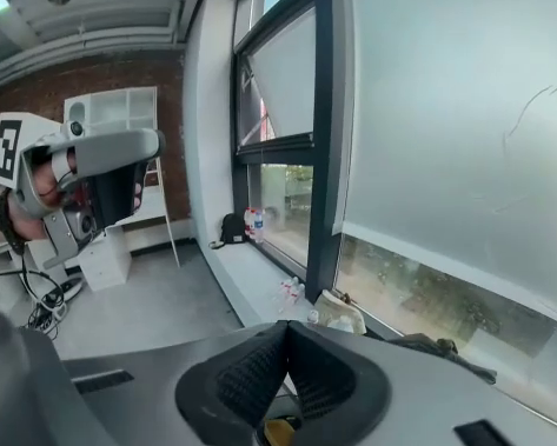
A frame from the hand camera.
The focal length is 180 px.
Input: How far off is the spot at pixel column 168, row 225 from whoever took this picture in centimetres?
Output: 155.9 cm or so.
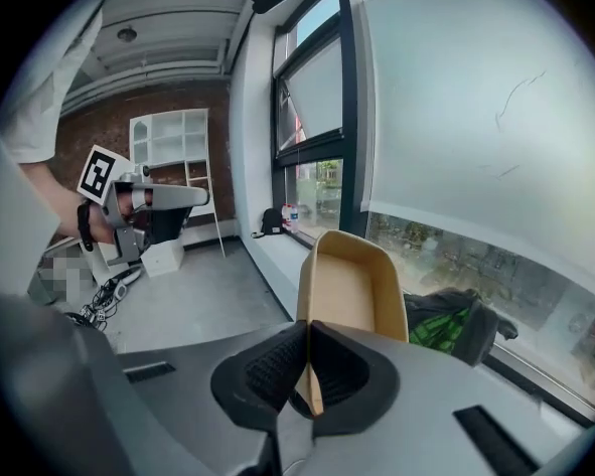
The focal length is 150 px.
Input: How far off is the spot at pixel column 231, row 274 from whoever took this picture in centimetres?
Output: 144.4 cm or so.
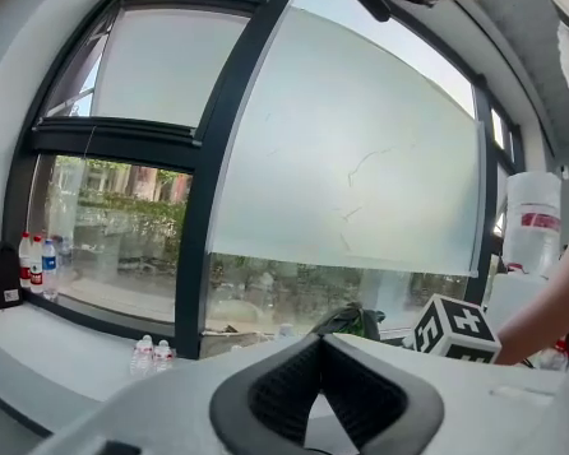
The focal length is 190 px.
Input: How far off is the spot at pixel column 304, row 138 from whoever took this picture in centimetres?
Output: 72.9 cm or so.
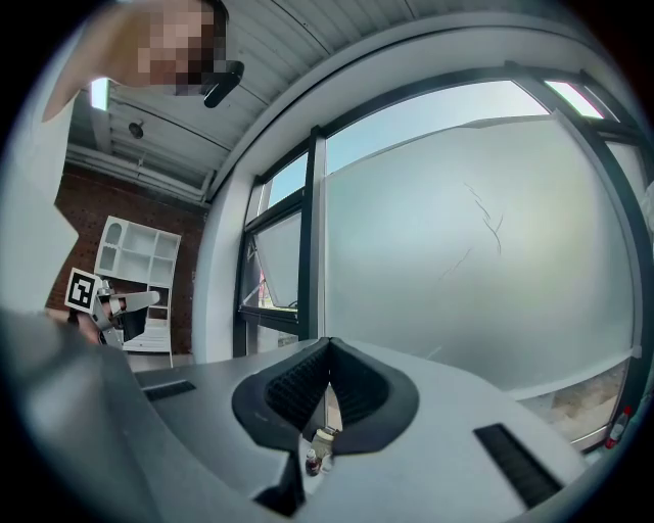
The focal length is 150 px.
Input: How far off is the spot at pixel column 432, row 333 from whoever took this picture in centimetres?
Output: 47.9 cm or so.
